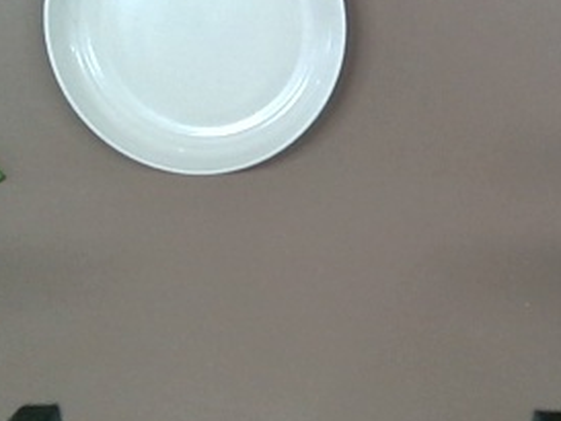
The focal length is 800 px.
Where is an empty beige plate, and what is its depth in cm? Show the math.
Position in the image: (192, 23)
Edges: (44, 23), (346, 23)
Apparent span = 346 - 44 = 302 px
Physical span ≈ 20.0 cm
Distance from the camera = focal length × physical span / apparent span = 800 × 20.0 / 302 = 53.0 cm
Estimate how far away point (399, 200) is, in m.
0.571
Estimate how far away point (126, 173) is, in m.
0.570
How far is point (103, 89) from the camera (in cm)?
54.6
